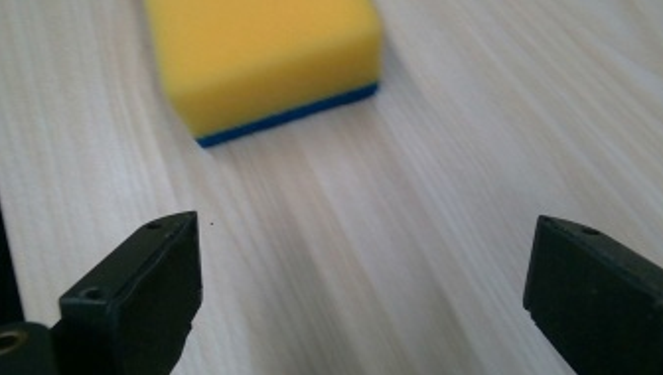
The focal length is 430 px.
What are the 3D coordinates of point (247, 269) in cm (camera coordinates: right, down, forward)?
(-2.8, 2.7, 14.2)

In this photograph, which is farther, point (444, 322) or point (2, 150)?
point (2, 150)

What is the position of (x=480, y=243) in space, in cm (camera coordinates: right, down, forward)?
(4.9, 1.9, 14.1)

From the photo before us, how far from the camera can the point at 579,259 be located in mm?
79

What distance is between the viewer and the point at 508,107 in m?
0.158

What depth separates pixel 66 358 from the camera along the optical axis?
0.202ft

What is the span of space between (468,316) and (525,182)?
1.97 inches

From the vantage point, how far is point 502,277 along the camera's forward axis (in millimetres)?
137

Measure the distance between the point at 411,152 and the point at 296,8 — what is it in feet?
0.202

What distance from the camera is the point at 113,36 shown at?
7.07 inches

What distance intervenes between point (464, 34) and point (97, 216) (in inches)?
6.05

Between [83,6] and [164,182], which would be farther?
[83,6]

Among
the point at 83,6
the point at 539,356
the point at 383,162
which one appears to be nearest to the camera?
the point at 539,356

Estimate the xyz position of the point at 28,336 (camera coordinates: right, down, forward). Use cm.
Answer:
(-4.3, 2.1, 5.9)

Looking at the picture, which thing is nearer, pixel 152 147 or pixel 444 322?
pixel 444 322

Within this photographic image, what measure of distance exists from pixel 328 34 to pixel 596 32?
0.356 feet

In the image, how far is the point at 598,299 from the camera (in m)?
0.074

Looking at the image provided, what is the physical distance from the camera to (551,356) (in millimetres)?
129

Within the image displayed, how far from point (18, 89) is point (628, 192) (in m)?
0.232

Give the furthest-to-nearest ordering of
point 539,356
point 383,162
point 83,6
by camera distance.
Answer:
1. point 83,6
2. point 383,162
3. point 539,356

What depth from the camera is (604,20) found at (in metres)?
0.168

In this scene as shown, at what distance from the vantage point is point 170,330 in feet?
0.251

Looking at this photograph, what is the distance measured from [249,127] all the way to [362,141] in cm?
4.1
